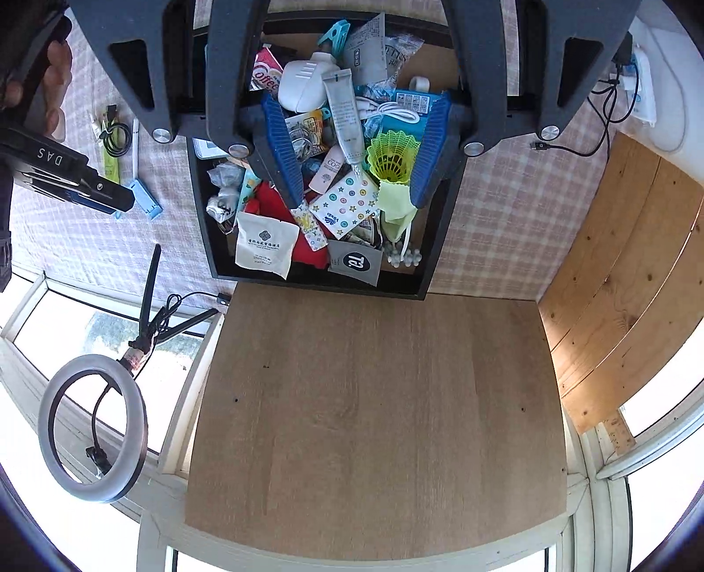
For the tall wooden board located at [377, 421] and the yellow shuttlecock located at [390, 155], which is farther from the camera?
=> The tall wooden board
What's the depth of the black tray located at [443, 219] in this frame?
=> 302 mm
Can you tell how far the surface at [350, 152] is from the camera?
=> 248 mm
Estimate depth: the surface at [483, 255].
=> 388 mm
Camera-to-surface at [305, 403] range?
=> 311 mm
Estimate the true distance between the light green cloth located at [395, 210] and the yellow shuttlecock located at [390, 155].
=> 59 mm
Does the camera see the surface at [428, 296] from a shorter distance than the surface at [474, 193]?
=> Nope
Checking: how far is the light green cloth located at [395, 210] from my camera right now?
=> 280 mm
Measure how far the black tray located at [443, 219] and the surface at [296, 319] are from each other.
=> 245 mm
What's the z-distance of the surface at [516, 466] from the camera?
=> 258 mm
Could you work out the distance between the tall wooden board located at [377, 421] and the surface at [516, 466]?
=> 223 mm
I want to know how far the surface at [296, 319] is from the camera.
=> 384 mm
